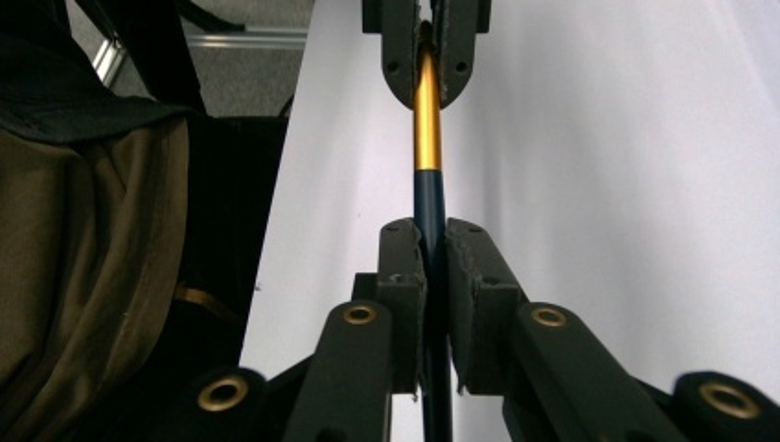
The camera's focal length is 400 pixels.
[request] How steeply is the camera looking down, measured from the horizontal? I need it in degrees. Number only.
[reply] 64
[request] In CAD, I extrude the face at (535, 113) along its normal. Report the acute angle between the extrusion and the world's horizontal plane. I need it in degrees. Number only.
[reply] 90
